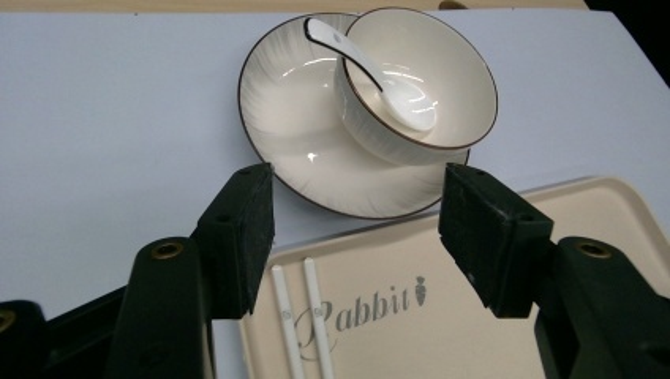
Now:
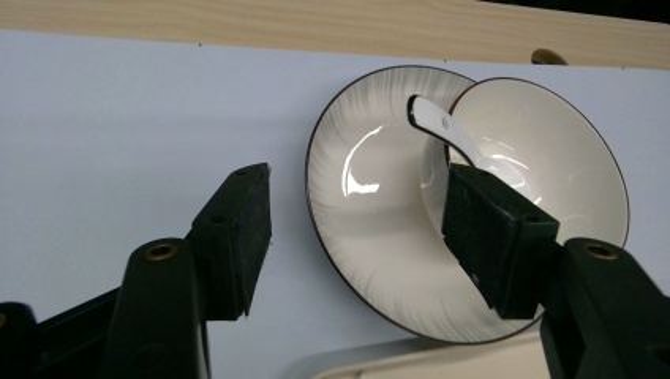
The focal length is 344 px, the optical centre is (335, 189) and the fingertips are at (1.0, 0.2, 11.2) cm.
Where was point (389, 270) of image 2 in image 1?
[322, 179]
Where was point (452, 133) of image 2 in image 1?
[344, 46]
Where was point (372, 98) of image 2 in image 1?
[293, 44]
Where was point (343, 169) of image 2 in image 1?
[276, 104]
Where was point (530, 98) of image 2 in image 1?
[416, 24]
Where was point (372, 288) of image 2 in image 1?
[307, 189]
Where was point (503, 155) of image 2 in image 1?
[400, 73]
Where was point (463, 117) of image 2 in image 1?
[361, 43]
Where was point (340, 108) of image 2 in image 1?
[264, 51]
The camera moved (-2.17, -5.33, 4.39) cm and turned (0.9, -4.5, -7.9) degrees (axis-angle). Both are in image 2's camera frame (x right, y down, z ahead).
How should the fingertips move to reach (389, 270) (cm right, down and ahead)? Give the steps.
Same point in image 1: (322, 179)
Lens distortion: small
With the camera's turn undone = (322, 179) rotated by (-0.9, 4.5, 7.9) degrees = (350, 185)
Shift in y = 185 - 270 = -85 px
Pixels from centre = 185 - 189 = -4 px
Depth = (focal length · move down - pixels from centre · move ahead) / shift = (344 · (-5.33) - (-4) · 4.39) / (-85) = (-1833.52 - (-17.56)) / (-85) = -1815.96 / (-85) = 21.4 cm
Right of the camera = (x - centre x) · depth / focal length = (389 - 335) · 21.4 / 344 = 3.4 cm
Down from the camera = (y - centre y) · depth / focal length = (270 - 189) · 21.4 / 344 = 5.0 cm
From the fingertips = (right, down, depth) - fingertips = (3.4, 5.0, 21.4) - (1.0, 0.2, 11.2) = (2.4, 4.8, 10.2) cm
If I closed now, would that point be between the fingertips? no
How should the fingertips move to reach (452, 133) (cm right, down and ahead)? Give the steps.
Same point in image 1: (344, 46)
Lens distortion: small
With the camera's turn undone = (344, 46) rotated by (-0.9, 4.5, 7.9) degrees = (390, 56)
Shift in y = 56 - 133 = -77 px
Pixels from centre = 56 - 189 = -133 px
Depth = (focal length · move down - pixels from centre · move ahead) / shift = (344 · (-5.33) - (-133) · 4.39) / (-77) = (-1833.52 - (-583.87)) / (-77) = -1249.65 / (-77) = 16.2 cm
Right of the camera = (x - centre x) · depth / focal length = (452 - 335) · 16.2 / 344 = 5.5 cm
Down from the camera = (y - centre y) · depth / focal length = (133 - 189) · 16.2 / 344 = -2.6 cm
From the fingertips = (right, down, depth) - fingertips = (5.5, -2.6, 16.2) - (1.0, 0.2, 11.2) = (4.5, -2.8, 5.0) cm
If I closed now, would that point be between the fingertips? no
